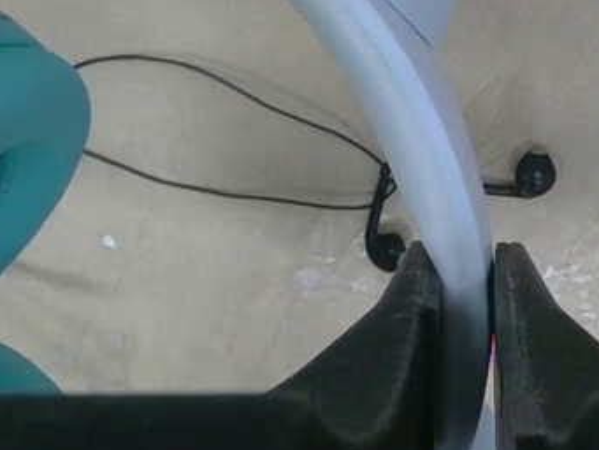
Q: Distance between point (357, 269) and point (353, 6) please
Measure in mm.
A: Approximately 208 millimetres
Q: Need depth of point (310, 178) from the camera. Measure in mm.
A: Approximately 306 millimetres
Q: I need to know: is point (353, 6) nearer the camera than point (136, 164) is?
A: Yes
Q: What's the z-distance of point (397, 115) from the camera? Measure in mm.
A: Approximately 117 millimetres
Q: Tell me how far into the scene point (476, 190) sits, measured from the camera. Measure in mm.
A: Approximately 124 millimetres
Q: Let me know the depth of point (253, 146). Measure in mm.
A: Approximately 307 millimetres
